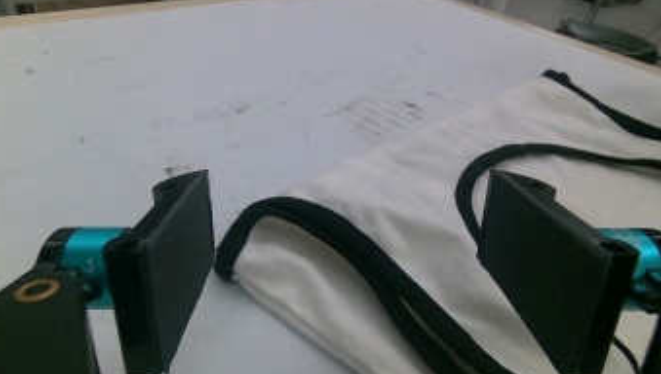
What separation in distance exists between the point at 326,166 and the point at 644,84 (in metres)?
0.386

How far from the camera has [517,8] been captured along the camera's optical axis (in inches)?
120.10

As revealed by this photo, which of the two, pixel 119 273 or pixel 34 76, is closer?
pixel 119 273

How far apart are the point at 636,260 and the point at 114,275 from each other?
0.088m

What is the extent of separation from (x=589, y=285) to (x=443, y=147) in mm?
208

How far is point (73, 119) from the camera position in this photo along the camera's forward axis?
0.242 m

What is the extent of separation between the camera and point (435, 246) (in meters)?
0.202

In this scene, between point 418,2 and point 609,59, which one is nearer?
point 609,59

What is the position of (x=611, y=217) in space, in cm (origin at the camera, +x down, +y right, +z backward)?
(1.7, 15.5, -24.1)

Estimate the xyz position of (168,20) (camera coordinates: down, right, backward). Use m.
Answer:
(-0.157, -0.153, -0.394)

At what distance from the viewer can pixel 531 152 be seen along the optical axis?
284 millimetres

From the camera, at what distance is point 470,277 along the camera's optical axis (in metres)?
0.188

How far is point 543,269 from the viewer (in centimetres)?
8.8

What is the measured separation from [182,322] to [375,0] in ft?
1.790

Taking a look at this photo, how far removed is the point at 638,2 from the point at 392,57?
4.503m

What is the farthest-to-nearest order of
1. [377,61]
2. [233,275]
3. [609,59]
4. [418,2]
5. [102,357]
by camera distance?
[418,2], [609,59], [377,61], [233,275], [102,357]

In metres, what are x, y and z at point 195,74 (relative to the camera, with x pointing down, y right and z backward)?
(-0.083, -0.100, -0.311)

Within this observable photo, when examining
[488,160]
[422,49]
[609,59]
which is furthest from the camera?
[609,59]

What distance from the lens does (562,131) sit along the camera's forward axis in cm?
32.2

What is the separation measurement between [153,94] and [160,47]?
84mm

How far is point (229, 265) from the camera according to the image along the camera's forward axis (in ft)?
0.555

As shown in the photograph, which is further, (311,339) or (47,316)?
(311,339)

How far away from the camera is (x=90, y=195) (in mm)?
195
